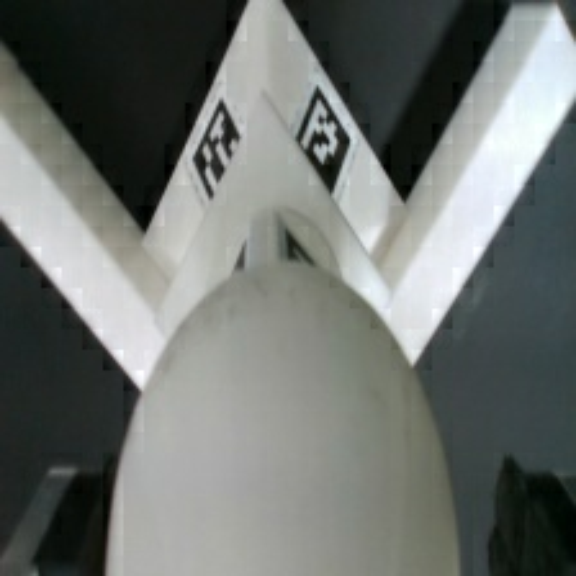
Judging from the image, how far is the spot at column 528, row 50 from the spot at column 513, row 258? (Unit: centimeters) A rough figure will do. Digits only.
7
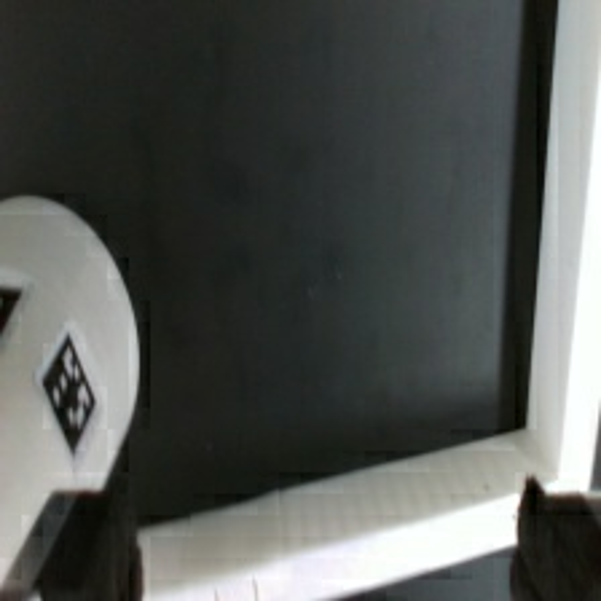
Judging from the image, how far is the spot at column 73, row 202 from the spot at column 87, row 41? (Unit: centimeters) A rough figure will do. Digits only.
4
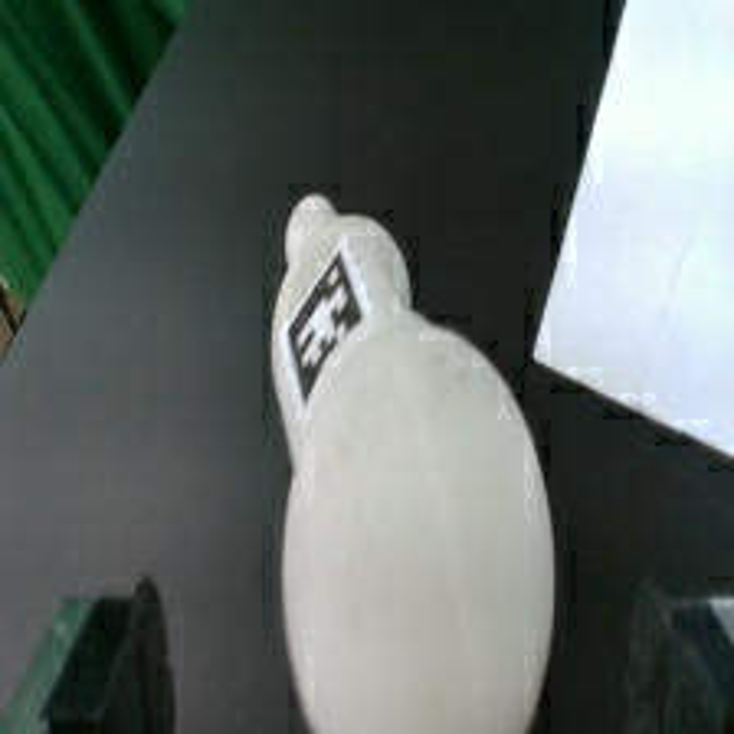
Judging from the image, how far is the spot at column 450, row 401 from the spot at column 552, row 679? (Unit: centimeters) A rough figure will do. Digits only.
6
